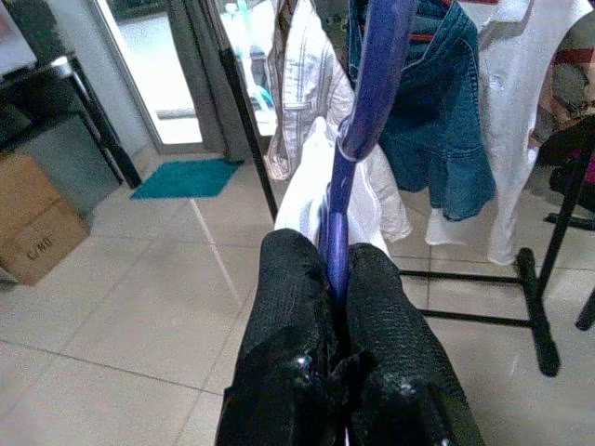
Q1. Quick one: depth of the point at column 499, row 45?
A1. 55.6 cm or so.

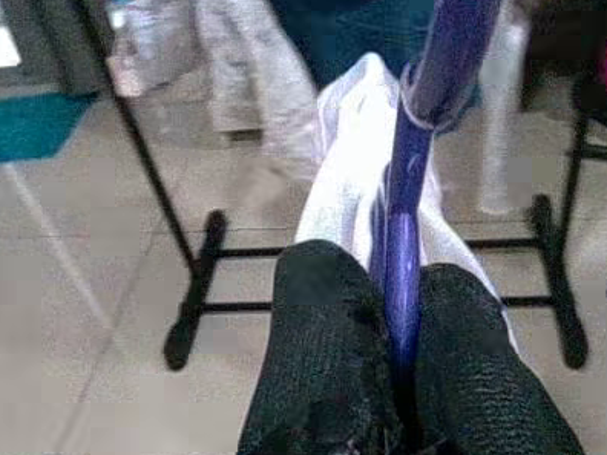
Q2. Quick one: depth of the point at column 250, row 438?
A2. 6.6 cm or so.

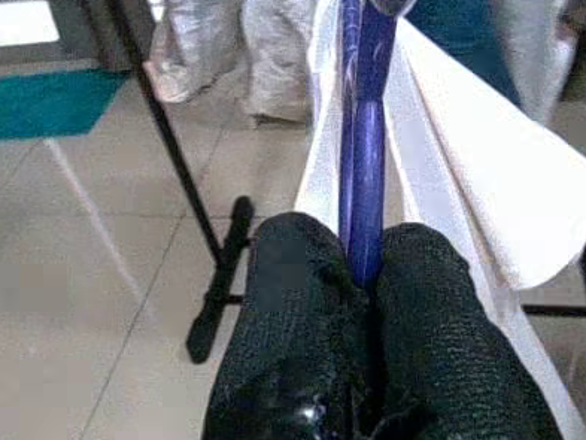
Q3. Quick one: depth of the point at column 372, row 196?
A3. 9.0 cm or so.

